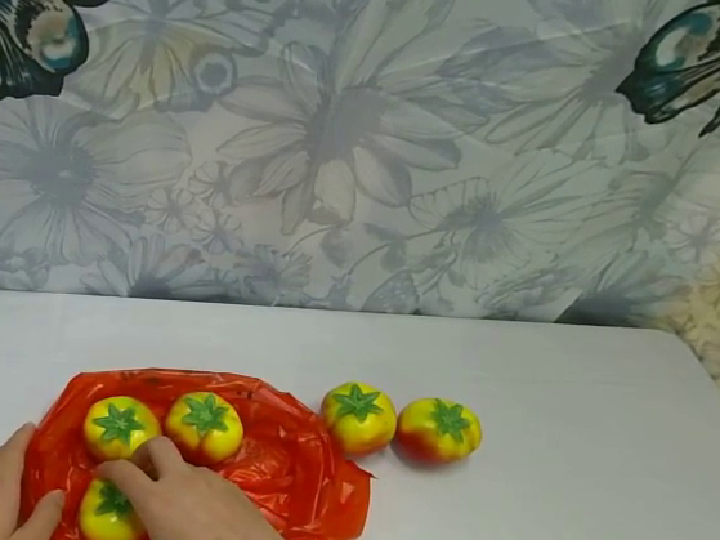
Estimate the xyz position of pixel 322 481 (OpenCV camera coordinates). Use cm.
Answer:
(-2.8, 19.5, 50.2)

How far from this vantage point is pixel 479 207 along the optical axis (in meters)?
0.651

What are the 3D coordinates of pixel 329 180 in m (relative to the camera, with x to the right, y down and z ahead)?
(-0.031, -0.095, 0.613)

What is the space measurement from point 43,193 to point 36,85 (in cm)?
12.1

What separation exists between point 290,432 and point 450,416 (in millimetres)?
144

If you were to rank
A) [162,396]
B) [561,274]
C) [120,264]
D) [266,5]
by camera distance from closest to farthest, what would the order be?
[266,5] → [162,396] → [120,264] → [561,274]

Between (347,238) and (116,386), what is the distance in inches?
11.58

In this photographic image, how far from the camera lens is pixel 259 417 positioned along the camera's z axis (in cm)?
56.5

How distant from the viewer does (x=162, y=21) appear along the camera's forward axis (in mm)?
481

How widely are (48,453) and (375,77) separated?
42.9 cm

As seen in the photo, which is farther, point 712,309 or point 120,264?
point 712,309

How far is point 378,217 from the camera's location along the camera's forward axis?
64.3 cm

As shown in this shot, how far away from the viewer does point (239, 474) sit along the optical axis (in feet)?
1.729

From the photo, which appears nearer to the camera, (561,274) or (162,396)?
(162,396)

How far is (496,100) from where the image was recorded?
0.565 metres

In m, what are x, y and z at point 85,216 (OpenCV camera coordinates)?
(-0.269, -0.065, 0.570)

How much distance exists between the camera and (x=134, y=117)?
0.521 metres

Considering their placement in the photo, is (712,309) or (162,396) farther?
(712,309)

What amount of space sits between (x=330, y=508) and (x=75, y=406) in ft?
0.778

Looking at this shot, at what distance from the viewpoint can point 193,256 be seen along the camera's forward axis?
67.2 cm

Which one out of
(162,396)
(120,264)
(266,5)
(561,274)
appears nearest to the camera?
(266,5)

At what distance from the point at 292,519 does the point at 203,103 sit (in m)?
0.412

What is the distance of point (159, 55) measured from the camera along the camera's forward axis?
0.500m
